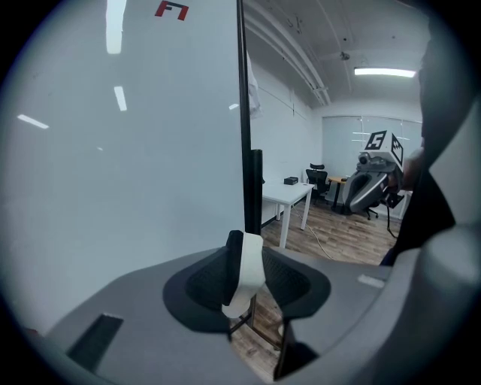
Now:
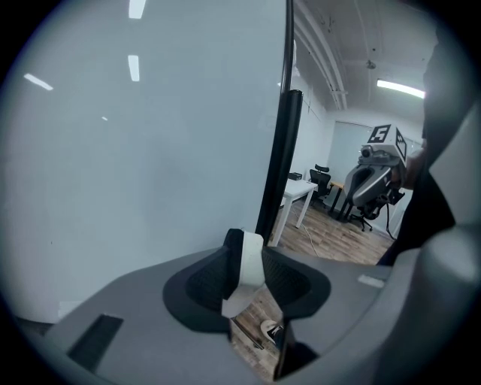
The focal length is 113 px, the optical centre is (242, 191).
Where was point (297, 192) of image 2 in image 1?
[295, 197]
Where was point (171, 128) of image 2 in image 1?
[176, 222]
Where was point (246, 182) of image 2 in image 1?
[227, 230]
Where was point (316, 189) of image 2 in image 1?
[315, 187]
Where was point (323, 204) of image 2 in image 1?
[325, 201]
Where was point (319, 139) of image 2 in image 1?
[308, 138]
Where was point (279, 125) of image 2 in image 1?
[244, 184]
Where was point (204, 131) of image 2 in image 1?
[193, 216]
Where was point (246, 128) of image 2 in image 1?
[218, 202]
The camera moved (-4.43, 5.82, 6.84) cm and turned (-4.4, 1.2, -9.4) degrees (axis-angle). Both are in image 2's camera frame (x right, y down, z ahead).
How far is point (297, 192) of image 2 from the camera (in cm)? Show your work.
Match in image 1: (295, 197)
Lens distortion: small
With the camera's turn undone = (295, 197) rotated by (4.4, -1.2, 9.4) degrees = (291, 197)
Parallax in x = 291 − 297 = -6 px, too small to triangulate
Depth ≈ 102.4 cm
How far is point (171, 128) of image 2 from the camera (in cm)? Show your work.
Match in image 1: (176, 222)
Lens distortion: too large to triangulate
Depth ≈ 6.4 cm
